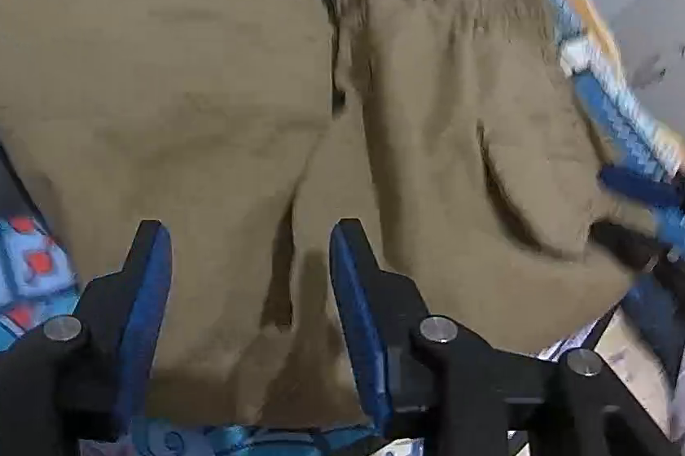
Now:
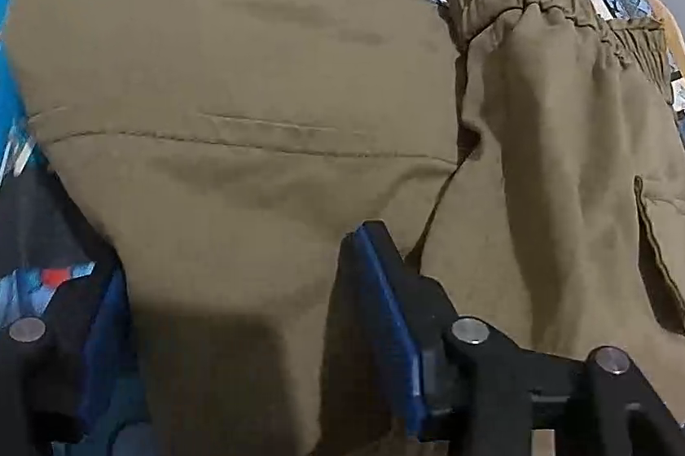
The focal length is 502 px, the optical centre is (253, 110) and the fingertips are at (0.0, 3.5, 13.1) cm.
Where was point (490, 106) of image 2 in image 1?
[357, 71]
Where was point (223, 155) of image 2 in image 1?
[145, 130]
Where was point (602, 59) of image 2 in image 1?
[455, 21]
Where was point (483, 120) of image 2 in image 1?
[350, 82]
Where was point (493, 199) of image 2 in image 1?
[357, 143]
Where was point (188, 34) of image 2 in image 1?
[108, 34]
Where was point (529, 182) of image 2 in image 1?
[385, 123]
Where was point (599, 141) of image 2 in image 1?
[444, 94]
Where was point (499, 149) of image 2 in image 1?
[361, 104]
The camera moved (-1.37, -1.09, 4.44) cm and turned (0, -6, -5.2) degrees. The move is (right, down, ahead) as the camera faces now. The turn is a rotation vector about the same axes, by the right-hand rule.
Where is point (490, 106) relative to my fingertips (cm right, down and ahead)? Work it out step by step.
Same point in image 1: (357, 71)
Lens distortion: too large to triangulate
Depth ≈ 15.0 cm
Right of the camera ≈ 7.7 cm
Down from the camera ≈ -0.1 cm
From the fingertips = (right, down, depth) - fingertips = (7.7, -0.1, 15.0) - (0.0, 3.5, 13.1) = (7.7, -3.6, 1.9) cm
Would closing now pinch that exact spot? no
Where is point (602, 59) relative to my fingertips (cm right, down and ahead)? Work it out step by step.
Same point in image 1: (455, 21)
Lens distortion: too large to triangulate
Depth ≈ 14.7 cm
Right of the camera ≈ 12.5 cm
Down from the camera ≈ -1.8 cm
From the fingertips = (right, down, depth) - fingertips = (12.5, -1.8, 14.7) - (0.0, 3.5, 13.1) = (12.5, -5.3, 1.6) cm
Would closing now pinch that exact spot? no
